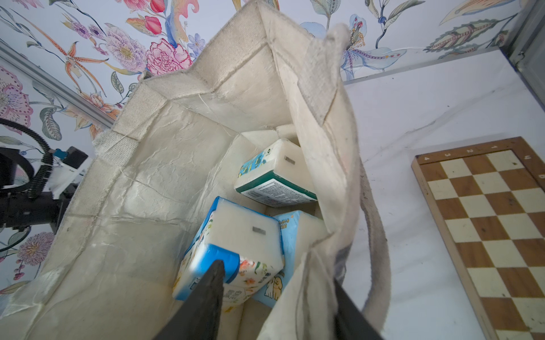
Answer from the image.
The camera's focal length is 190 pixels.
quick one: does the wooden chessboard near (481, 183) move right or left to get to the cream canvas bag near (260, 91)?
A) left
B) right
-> A) left
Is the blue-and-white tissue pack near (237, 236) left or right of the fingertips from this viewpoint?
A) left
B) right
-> A) left
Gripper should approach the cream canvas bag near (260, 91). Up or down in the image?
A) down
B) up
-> B) up
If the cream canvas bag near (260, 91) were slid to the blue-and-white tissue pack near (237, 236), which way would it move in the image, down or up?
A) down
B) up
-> A) down
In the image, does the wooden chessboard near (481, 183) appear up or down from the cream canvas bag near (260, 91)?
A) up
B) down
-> B) down
